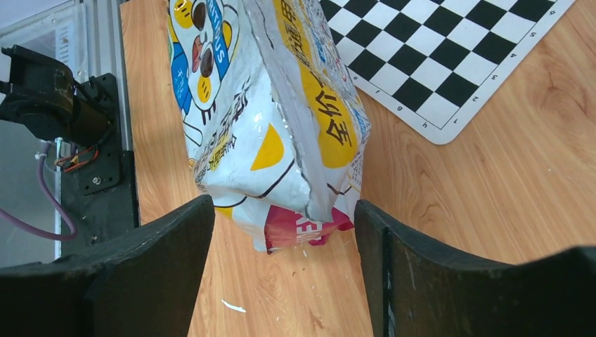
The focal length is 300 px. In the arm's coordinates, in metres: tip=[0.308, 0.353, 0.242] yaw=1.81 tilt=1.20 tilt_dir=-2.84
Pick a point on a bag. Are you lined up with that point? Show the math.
Bag: pixel (303, 191)
Going straight down, the gripper lands at: (282, 203)
Error right in the image ≈ 0.015 m
Error up in the image ≈ -0.002 m
Image right, in the arm's axes = (cos(yaw), sin(yaw)) = (cos(1.81), sin(1.81)) = (-0.237, 0.972)
Image up, in the arm's axes = (-sin(yaw), cos(yaw)) = (-0.972, -0.237)
Move = error right * image right + error up * image up = 0.015 * (-0.237, 0.972) + (-0.002) * (-0.972, -0.237) = (-0.002, 0.015) m
Target = tip + move = (0.308, 0.353) + (-0.002, 0.015) = (0.306, 0.368) m
Distance to move = sqrt((-0.002)^2 + 0.015^2) = 0.015 m
Lined up (within 0.02 m)? 0.015 < 0.02, so yes
